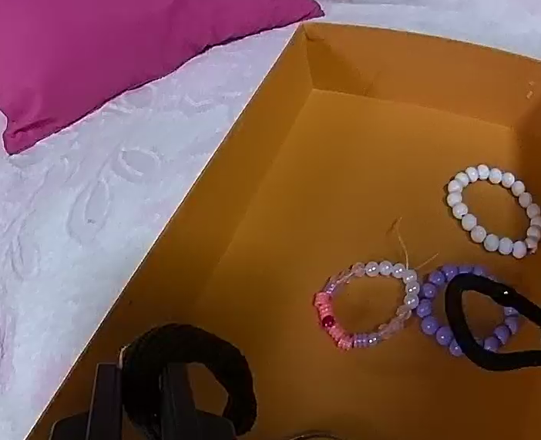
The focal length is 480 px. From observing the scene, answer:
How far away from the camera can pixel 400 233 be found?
0.894 ft

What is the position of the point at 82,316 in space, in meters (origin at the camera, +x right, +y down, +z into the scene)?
(-0.112, 0.058, 0.265)

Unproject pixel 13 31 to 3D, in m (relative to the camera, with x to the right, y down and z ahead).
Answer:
(-0.220, -0.178, 0.359)

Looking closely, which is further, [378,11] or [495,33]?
[378,11]

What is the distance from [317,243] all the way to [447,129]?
144 millimetres

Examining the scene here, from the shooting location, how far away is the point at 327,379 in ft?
0.726

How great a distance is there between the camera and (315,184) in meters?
0.309

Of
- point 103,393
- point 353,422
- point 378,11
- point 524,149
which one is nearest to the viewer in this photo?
point 103,393

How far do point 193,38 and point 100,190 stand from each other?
20.8cm

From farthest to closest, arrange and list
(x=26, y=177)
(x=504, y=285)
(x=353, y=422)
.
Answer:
(x=26, y=177)
(x=504, y=285)
(x=353, y=422)

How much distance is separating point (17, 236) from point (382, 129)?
281mm

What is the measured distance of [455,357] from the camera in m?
0.219

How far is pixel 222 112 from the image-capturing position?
397mm

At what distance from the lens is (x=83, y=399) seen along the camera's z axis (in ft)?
0.598

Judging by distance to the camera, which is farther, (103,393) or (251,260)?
(251,260)

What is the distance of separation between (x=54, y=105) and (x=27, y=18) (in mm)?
88

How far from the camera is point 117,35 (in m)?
0.399

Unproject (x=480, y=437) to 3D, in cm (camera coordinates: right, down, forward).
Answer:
(10.7, 9.6, 19.3)

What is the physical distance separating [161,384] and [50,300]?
199 mm

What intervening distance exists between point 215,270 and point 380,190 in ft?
0.382

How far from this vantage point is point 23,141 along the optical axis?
0.393 metres

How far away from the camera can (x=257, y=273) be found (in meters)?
0.270

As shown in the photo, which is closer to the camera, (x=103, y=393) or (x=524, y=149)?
(x=103, y=393)
